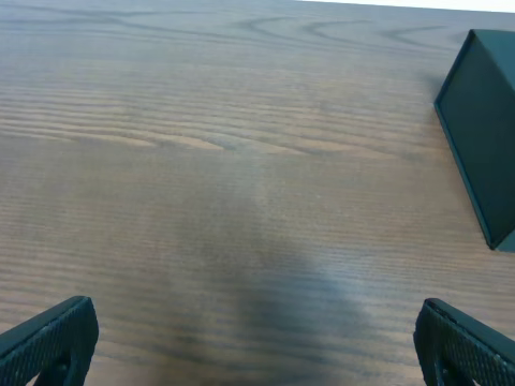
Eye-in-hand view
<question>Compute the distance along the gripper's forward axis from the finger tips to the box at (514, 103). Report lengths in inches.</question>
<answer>6.9in forward.</answer>
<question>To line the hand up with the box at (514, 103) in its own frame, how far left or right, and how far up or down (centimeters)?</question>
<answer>Move the gripper 18.4cm to the right and 2.2cm up.</answer>
